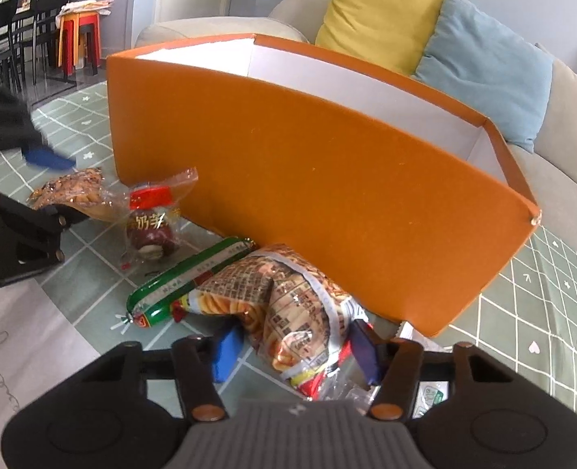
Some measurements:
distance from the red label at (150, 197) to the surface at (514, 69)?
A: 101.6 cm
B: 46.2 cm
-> A: 101.6 cm
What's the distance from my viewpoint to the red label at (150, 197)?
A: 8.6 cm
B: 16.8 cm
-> B: 16.8 cm
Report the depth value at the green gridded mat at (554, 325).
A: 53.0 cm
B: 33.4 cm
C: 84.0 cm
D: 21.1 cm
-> D: 21.1 cm
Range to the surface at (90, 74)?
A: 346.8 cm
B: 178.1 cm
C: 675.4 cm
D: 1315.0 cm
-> B: 178.1 cm
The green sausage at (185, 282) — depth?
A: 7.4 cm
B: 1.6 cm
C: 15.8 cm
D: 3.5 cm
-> C: 15.8 cm
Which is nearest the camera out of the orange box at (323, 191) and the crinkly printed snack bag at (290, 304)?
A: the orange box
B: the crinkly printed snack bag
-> B: the crinkly printed snack bag
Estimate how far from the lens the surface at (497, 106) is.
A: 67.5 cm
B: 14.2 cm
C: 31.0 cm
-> A: 67.5 cm
